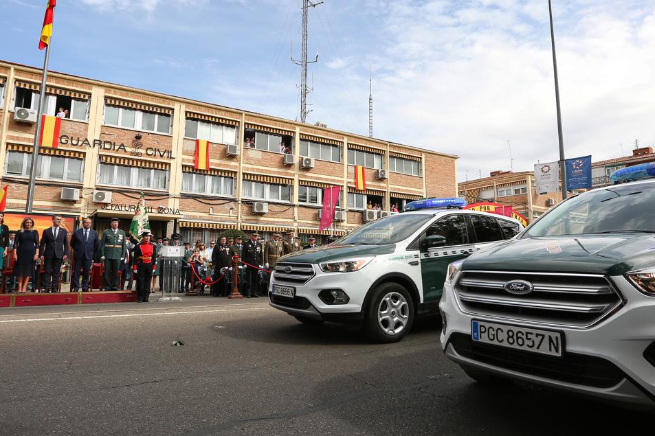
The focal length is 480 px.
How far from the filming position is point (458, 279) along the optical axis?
351 cm

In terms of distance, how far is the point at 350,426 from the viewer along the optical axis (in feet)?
10.6

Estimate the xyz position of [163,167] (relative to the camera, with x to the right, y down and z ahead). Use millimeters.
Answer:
(-9237, -2848, 27125)

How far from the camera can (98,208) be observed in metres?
25.0

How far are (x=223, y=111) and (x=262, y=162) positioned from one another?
13.1 ft

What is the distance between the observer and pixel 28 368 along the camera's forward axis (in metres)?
4.77

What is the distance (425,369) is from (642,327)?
2.48 m

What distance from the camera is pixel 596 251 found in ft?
9.61

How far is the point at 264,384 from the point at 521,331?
230 cm

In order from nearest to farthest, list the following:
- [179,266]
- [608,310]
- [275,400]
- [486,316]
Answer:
[608,310], [486,316], [275,400], [179,266]

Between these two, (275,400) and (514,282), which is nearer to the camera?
(514,282)

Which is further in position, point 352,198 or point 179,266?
point 352,198

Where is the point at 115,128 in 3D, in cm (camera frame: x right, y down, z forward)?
(-1144, -486, 2604)

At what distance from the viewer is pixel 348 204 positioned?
34.9 meters

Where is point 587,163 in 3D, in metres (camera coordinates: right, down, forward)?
(10.39, -2.20, 18.79)

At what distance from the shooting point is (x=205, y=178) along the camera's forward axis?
2859 cm

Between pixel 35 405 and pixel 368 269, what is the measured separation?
11.5 feet

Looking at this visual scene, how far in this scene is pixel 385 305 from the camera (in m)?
5.99

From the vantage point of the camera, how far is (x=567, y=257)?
2.94 m

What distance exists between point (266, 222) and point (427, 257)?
2466 cm

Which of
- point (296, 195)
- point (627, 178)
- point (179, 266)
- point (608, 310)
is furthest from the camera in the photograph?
point (296, 195)

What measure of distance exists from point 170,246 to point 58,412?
983 centimetres
